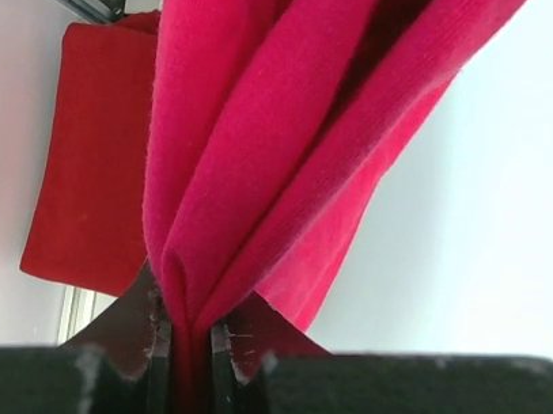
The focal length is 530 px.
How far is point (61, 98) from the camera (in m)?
0.460
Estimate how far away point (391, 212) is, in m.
0.382
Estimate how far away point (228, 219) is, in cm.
9.0
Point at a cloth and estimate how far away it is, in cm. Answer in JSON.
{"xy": [84, 242], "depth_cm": 44.0}
